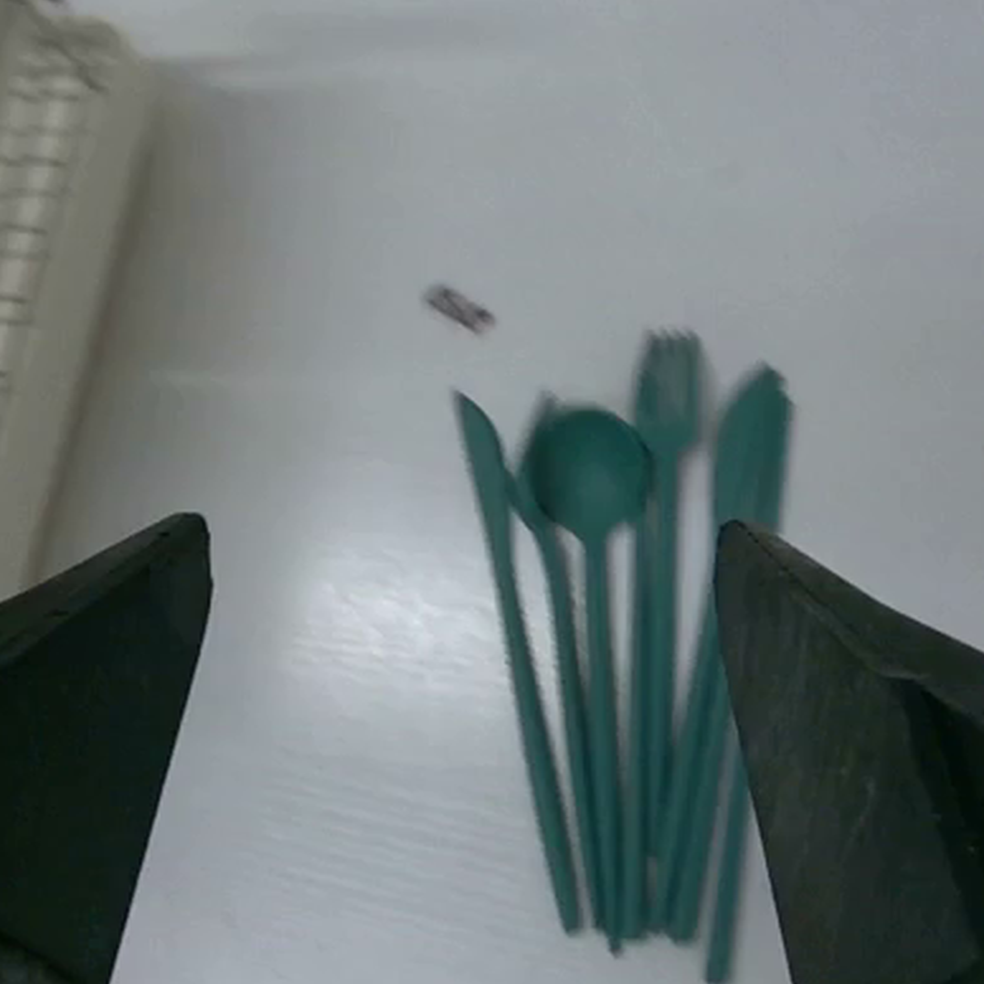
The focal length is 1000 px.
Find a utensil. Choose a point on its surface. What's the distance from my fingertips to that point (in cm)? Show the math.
Where the fingertips would meet: at (457, 541), depth ≈ 14.9 cm
Utensil: at (483, 447), depth ≈ 37.3 cm
Ahead = object depth - fingertip depth = 37.3 - 14.9 = 22.4 cm
Right of the fingertips ≈ 0.1 cm
Down from the fingertips ≈ -0.6 cm
Distance = sqrt(ahead^2 + right^2 + down^2) = sqrt(22.4^2 + 0.1^2 + (-0.6)^2) = 22.4 cm
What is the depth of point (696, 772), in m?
0.321
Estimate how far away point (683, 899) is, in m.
0.308
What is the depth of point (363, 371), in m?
0.396
